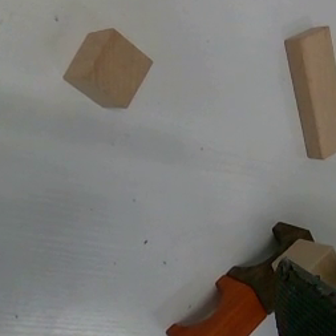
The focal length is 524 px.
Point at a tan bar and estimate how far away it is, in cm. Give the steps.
Pixel: (316, 92)
Edge pixels: (305, 30), (329, 155)
Span in the image = sqrt((329 - 305)**2 + (155 - 30)**2) = 127 px
Real span ~ 9.0 cm
Depth = focal length * real span / span in the image = 524 * 9.0 / 127 = 37.1 cm
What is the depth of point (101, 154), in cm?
30.5
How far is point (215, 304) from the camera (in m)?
0.371
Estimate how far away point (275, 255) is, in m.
0.368
